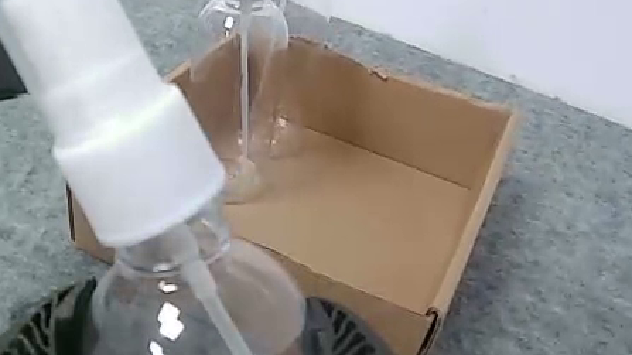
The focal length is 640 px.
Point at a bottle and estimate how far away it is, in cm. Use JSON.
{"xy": [242, 17], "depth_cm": 28.4}
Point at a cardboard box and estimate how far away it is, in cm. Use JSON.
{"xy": [371, 217], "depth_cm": 33.0}
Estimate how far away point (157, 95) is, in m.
0.097
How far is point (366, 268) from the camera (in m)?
0.302
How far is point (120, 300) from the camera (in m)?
0.112
